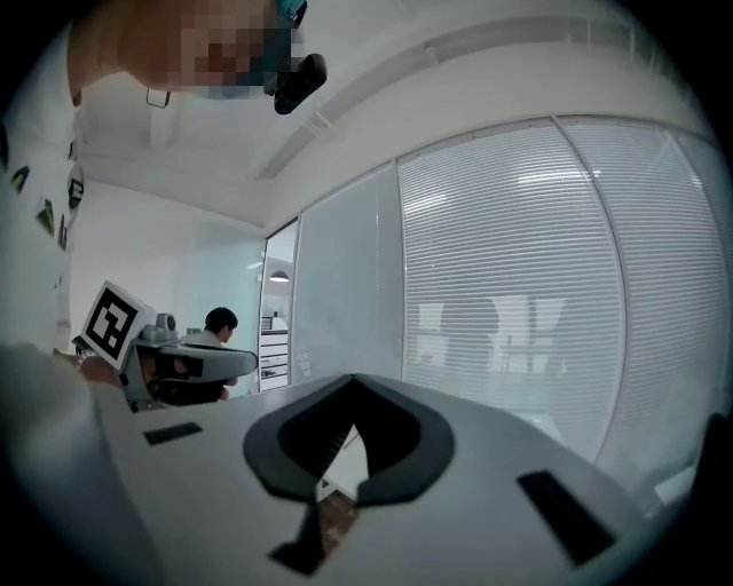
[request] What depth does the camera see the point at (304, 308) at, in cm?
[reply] around 144.4 cm
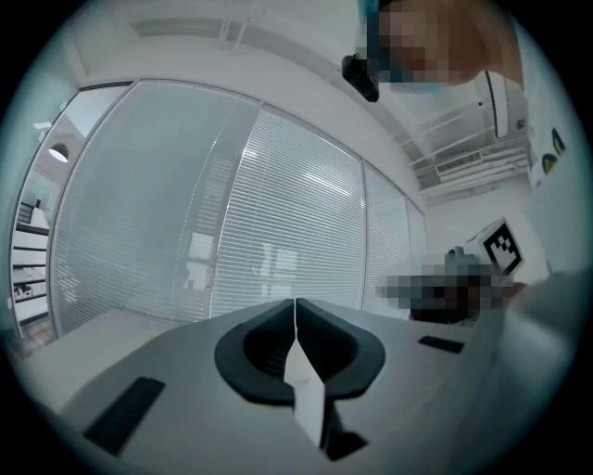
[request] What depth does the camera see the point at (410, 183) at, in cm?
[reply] around 197.9 cm
